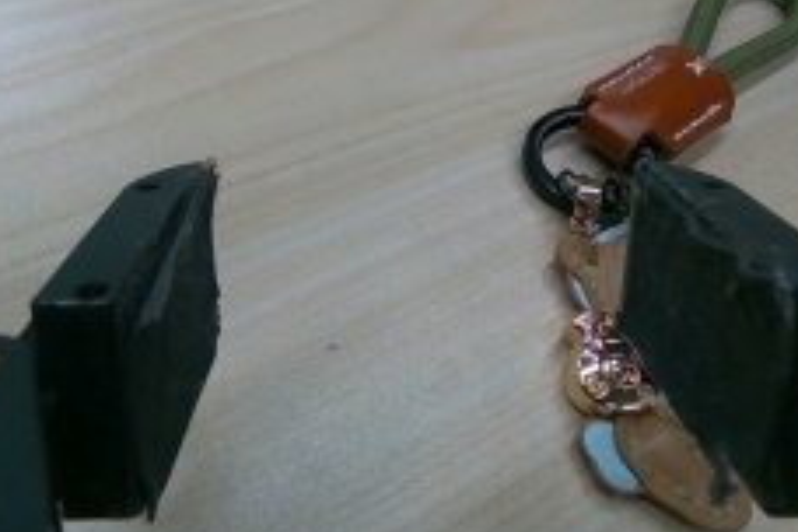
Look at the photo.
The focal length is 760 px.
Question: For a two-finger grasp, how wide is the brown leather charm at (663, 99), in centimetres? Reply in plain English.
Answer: My estimate is 2.3 centimeters.

